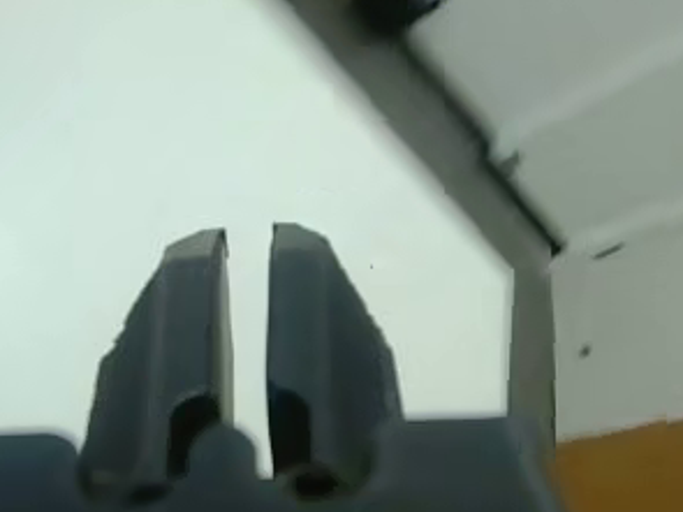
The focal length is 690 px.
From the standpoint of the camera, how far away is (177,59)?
0.440 metres

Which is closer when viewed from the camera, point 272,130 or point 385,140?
point 272,130

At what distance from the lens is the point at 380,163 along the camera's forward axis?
60.8 centimetres

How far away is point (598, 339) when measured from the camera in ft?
9.086

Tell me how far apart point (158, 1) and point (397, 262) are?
0.262 m

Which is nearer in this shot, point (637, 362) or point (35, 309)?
point (35, 309)

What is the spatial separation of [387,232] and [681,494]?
1369mm

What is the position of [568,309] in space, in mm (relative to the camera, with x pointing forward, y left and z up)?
(2970, -918, -220)

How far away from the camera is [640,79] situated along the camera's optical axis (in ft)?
9.037

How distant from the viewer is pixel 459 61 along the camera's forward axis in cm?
290.4

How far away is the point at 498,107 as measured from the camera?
295.9 cm

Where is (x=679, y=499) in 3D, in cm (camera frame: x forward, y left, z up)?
(160.8, -73.3, -53.4)

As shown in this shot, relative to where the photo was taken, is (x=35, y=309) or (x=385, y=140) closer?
(x=35, y=309)

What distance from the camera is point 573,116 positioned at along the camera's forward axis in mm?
2894

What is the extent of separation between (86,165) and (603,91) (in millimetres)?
2772

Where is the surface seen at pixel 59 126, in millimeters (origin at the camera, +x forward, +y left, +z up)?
(337, 144, 67)

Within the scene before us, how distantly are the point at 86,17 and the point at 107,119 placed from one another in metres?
0.072

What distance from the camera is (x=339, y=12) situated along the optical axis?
2.694 meters

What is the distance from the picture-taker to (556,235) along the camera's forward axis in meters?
3.195

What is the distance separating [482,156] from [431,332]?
2.656 meters

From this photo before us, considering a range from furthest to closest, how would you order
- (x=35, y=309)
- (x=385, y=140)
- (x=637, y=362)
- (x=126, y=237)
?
(x=637, y=362) → (x=385, y=140) → (x=126, y=237) → (x=35, y=309)

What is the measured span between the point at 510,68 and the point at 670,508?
5.920ft

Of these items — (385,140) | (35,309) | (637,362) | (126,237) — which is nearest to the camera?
(35,309)
